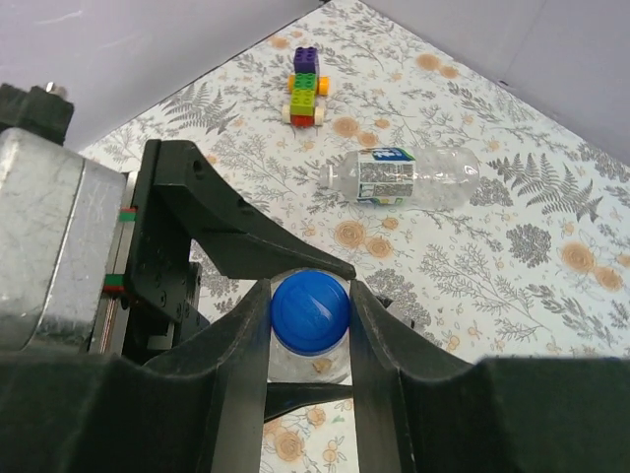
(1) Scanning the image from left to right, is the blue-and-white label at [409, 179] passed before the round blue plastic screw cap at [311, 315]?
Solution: No
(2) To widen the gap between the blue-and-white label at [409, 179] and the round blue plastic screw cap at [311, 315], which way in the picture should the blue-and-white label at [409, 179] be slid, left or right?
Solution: Right
